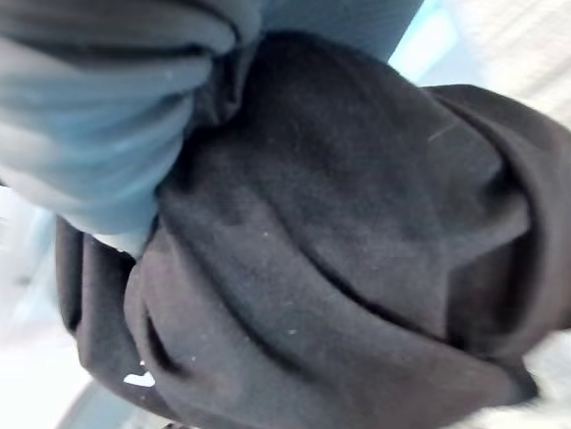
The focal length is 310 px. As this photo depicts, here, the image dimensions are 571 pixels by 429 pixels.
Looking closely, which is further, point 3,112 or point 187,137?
point 187,137

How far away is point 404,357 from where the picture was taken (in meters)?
0.072

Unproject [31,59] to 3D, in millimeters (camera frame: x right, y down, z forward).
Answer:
(-29, -18, 34)

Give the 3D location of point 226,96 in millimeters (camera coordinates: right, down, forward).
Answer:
(-12, -24, 63)

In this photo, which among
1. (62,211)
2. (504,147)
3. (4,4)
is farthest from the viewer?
(504,147)

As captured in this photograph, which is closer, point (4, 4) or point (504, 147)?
point (4, 4)

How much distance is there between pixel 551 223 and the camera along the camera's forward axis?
83 millimetres

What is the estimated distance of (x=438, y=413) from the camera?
0.078 metres

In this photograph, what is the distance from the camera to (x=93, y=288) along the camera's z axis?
8.7 cm

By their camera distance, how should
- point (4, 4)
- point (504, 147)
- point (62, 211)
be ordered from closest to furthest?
point (4, 4) < point (62, 211) < point (504, 147)

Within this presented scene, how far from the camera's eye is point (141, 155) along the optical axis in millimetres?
53

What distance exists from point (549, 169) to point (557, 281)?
0.099 feet

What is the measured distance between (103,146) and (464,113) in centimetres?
8.3

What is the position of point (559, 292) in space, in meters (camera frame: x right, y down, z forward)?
(0.076, 0.022, 0.091)

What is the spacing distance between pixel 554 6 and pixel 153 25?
84.3cm

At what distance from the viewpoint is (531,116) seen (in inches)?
4.08

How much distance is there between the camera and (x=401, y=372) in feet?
0.240

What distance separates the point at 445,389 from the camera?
77mm

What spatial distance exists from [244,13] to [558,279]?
0.102m

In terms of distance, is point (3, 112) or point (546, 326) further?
point (546, 326)

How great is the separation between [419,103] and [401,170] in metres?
0.016

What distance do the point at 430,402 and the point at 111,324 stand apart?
89 millimetres

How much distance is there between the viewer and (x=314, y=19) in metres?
0.074
